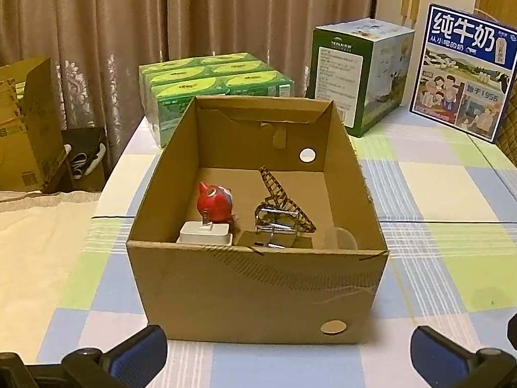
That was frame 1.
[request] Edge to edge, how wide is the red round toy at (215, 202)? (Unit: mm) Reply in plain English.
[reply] Roughly 46 mm.
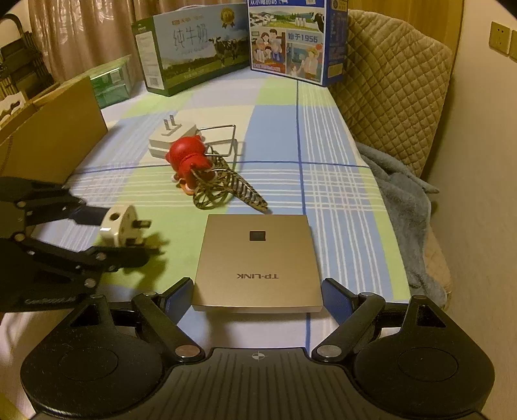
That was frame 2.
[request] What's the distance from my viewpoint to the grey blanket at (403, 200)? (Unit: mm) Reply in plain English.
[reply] Close to 541 mm.
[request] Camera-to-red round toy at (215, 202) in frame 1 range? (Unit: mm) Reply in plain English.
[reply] It's roughly 451 mm from the lens.
